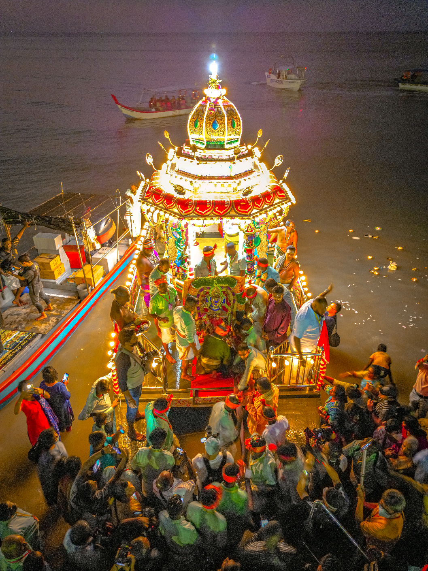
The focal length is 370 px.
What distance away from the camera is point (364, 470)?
171 inches

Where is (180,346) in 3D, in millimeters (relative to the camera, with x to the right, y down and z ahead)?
(-548, 1005, 6043)

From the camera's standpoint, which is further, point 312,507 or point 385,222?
point 385,222

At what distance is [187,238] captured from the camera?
839 centimetres

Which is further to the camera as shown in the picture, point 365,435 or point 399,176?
point 399,176

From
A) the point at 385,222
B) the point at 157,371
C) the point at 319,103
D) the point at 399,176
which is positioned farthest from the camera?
the point at 319,103

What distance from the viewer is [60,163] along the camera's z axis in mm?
28062

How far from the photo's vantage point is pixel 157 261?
955cm

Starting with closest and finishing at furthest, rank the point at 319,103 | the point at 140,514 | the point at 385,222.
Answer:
the point at 140,514, the point at 385,222, the point at 319,103

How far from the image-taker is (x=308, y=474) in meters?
4.45

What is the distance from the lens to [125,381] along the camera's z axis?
17.7ft

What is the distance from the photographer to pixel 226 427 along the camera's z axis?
4.69 metres

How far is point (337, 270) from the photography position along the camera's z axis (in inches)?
430

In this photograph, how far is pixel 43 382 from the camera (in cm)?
538

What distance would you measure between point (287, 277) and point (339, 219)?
322 inches

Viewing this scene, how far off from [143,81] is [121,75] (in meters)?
12.4

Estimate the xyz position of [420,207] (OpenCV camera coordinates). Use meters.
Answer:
(9.10, -3.41, 16.11)

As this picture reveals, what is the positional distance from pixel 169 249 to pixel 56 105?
169ft

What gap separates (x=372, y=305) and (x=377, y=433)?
488 centimetres

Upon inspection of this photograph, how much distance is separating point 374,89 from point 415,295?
56.9 metres

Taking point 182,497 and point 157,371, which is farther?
point 157,371

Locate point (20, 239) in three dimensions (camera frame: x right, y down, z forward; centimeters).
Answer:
(-873, -209, 1655)

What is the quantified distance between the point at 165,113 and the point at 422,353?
38.7m
